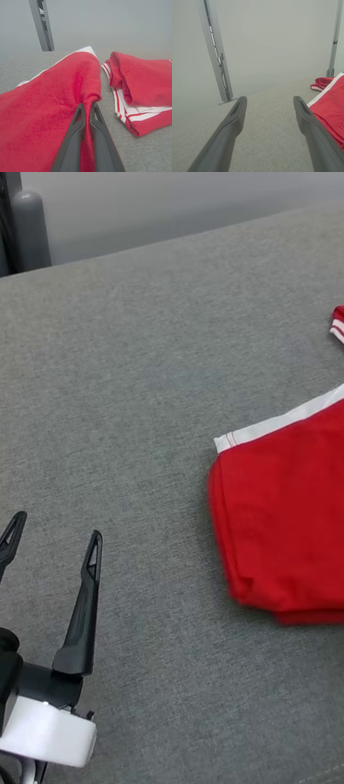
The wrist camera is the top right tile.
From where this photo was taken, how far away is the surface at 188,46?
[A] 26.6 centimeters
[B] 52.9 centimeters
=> [B]
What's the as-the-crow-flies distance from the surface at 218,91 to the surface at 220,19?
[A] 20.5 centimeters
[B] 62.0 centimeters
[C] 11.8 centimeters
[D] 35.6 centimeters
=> [D]
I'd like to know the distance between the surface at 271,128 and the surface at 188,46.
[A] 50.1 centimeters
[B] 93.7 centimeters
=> [A]
